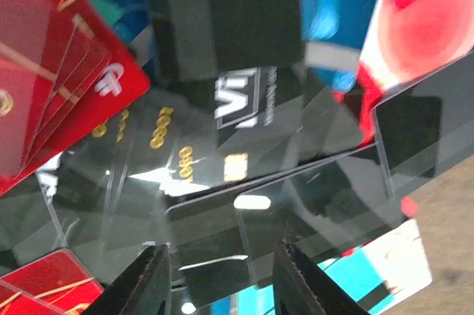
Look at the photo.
**Question:** From the camera's view, to which side is the gripper displaced from the red chip card at x=56, y=279, left or right?
**Answer:** Right.

**Question:** Which direction, left or right, is a sideways-moving arm going if it passes over the red chip card at x=56, y=279 before the glossy black card at x=435, y=123?
**Answer:** Right.

